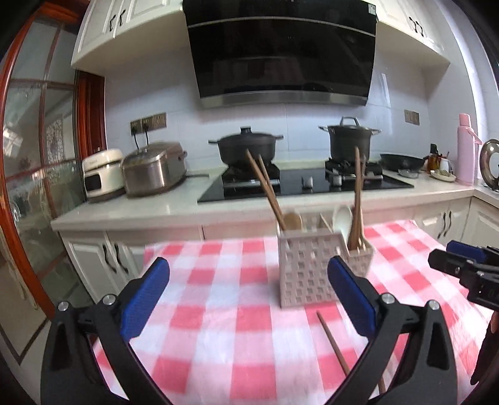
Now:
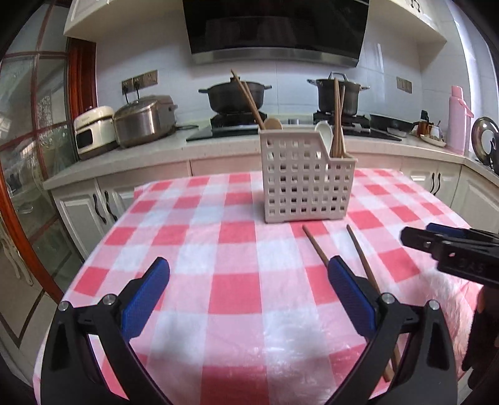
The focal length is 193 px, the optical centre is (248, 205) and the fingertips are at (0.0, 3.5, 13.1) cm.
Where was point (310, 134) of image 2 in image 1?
[331, 234]
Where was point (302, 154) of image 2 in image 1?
[321, 251]
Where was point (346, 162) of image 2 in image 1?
[364, 254]
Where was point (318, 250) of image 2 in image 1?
[331, 340]
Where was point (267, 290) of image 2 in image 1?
[282, 380]
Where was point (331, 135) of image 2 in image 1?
[349, 218]
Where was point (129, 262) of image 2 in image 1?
[149, 343]
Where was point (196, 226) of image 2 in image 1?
[212, 310]
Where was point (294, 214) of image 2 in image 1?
[310, 301]
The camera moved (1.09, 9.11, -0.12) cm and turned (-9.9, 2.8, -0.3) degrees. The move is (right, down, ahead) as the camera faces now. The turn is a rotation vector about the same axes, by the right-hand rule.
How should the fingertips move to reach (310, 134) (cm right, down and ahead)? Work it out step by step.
In image 1: (331, 234)
Lens distortion: too large to triangulate
Depth ~ 23.4 cm
Right of the camera ~ 8.1 cm
Down from the camera ~ -9.4 cm
Offset = (right, down, depth) - fingertips = (8.1, -9.4, 23.4) - (0.0, 3.5, 13.1) = (8.1, -12.9, 10.3) cm
If I closed now, would that point be between the fingertips? no
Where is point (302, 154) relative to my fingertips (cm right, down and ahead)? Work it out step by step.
In image 1: (321, 251)
Lens distortion: too large to triangulate
Depth ~ 25.1 cm
Right of the camera ~ 7.3 cm
Down from the camera ~ -7.0 cm
Offset = (right, down, depth) - fingertips = (7.3, -7.0, 25.1) - (0.0, 3.5, 13.1) = (7.3, -10.5, 12.0) cm
If I closed now, would that point be between the fingertips? no
